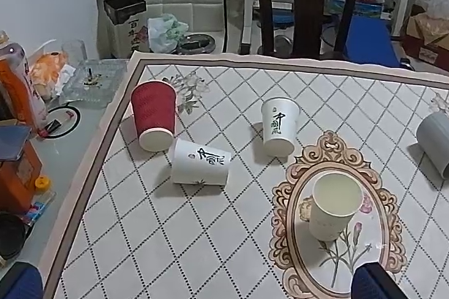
Query: If you reflected this image in a mirror held along its side edge, would the reflection show the grey cup at 445,144 to the right or left of the red cup at 152,115?
Result: Left
Query: If a reach ended at the grey cup at 445,144 instead of the red cup at 152,115, which way must the arm go to fix it, right or left?
Result: Left
Query: If detections are sorted by top-left-origin y in descending order, which comes first, the white printed cup at 201,162 or the red cup at 152,115?
Result: The white printed cup
Query: Suppose the picture is mirrored left-to-right. Is the cream paper cup at 335,205 then to the left or right of the white printed cup at 201,162?
Result: Left
